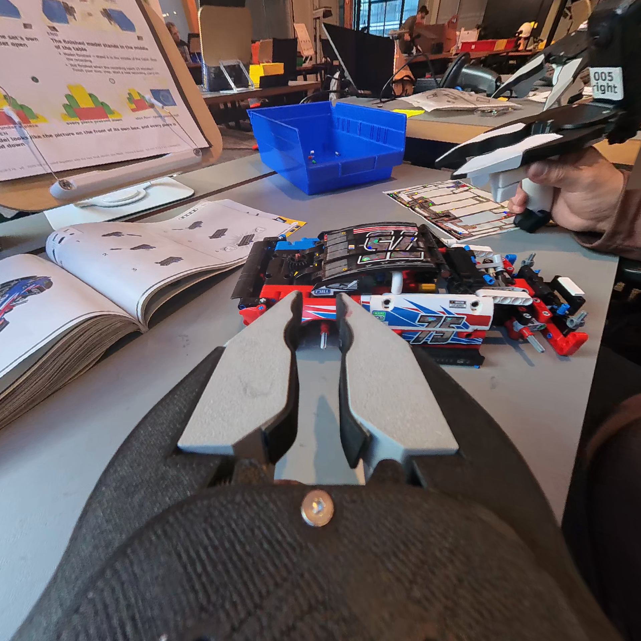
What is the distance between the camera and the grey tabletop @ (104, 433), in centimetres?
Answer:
18.4 centimeters
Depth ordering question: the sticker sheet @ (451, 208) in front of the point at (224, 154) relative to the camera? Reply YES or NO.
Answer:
YES
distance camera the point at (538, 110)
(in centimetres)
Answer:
56.5 centimeters
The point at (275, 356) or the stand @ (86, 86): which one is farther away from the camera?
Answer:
the stand @ (86, 86)
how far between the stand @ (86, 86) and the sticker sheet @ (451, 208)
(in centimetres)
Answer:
54.2 centimeters
